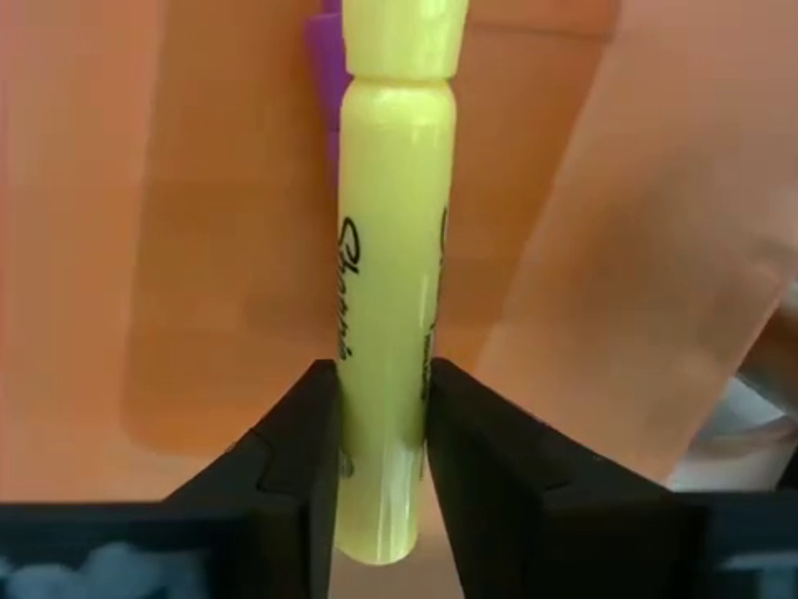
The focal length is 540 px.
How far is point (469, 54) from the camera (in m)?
0.132
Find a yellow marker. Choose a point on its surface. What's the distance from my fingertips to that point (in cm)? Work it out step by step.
Where the fingertips would meet: at (392, 389), depth ≈ 10.9 cm
Yellow marker: at (399, 32), depth ≈ 7.5 cm
Ahead = object depth - fingertip depth = 7.5 - 10.9 = -3.4 cm
Right of the fingertips ≈ -0.2 cm
Down from the fingertips ≈ -5.5 cm
Distance = √(ahead² + right² + down²) = √((-3.4)² + (-0.2)² + (-5.5)²) = 6.5 cm
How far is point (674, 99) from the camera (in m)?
0.144
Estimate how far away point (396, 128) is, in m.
0.077
